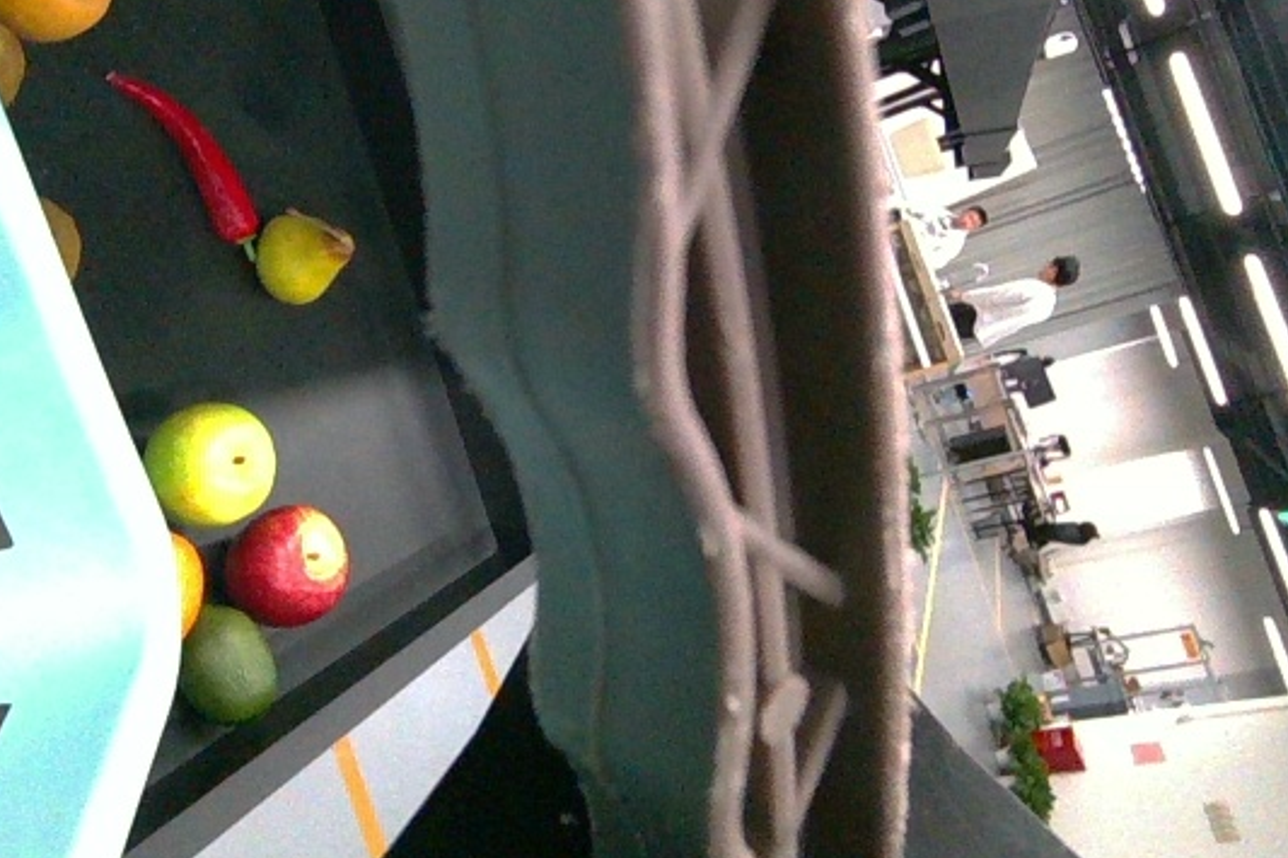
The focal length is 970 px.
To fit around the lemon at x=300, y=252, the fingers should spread 63mm.
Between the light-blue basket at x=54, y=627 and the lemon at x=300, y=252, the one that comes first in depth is the light-blue basket.
